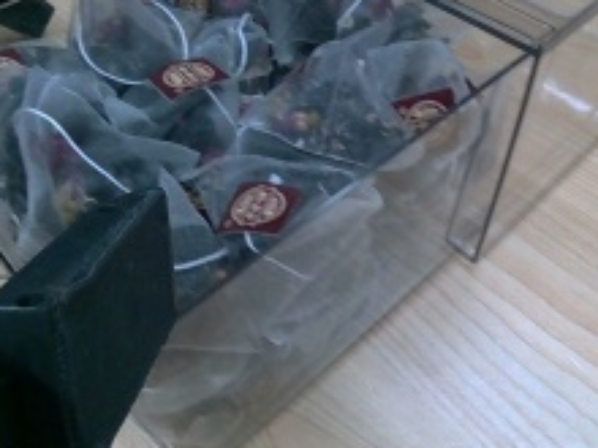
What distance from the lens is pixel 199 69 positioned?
7.17 inches

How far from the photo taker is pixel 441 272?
247 mm

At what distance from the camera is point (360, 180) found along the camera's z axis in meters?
0.155

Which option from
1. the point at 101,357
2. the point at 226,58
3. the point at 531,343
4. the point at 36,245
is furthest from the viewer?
the point at 531,343

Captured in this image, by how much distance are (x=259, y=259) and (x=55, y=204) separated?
6.1 cm

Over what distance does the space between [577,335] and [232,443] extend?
5.39 inches

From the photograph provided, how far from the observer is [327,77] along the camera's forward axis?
17.1cm

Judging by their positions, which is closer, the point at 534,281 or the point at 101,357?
the point at 101,357

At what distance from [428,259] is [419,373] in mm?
43

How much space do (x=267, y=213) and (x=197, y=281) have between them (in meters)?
0.026

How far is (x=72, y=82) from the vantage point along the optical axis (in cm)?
18.2

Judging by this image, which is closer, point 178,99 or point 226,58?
point 178,99

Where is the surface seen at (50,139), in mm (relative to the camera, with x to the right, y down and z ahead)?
(-67, -23, 165)

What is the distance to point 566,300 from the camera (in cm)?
23.5

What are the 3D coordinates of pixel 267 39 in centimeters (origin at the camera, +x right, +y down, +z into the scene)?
(-1.1, -6.5, 20.8)

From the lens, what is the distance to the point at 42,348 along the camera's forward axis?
66 millimetres

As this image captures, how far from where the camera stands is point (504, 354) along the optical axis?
0.223 metres

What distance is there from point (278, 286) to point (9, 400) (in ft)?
0.305

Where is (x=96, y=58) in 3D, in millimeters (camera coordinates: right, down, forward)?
(-66, -54, 196)

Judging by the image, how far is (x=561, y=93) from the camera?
202 mm

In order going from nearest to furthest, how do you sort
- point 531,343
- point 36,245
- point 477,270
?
1. point 36,245
2. point 531,343
3. point 477,270

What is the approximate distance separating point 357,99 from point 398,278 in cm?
7.6

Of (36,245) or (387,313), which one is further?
(387,313)
